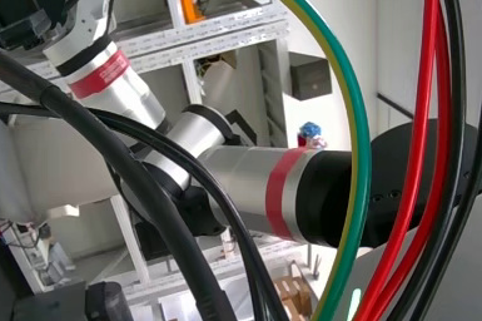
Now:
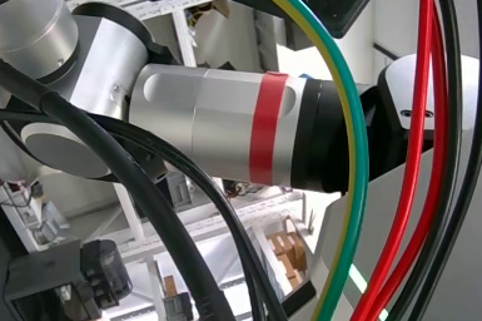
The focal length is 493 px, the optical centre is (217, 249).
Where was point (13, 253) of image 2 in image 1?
[18, 294]
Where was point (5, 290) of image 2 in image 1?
out of view
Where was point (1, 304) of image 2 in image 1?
out of view
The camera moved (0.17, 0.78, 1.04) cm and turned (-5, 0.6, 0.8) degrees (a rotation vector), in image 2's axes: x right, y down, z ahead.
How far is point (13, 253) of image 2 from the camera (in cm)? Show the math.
Same point in image 1: (18, 294)
Lens distortion: small
Without the rotation = (18, 294) rotated by (5, -0.6, -0.8) degrees = (13, 254)
Parallax in y = 254 - 253 = 1 px, too small to triangulate
Estimated depth ≈ 291.7 cm
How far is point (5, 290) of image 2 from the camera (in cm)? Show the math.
Same point in image 1: out of view, so can't triangulate
Estimated depth ≈ 275.2 cm
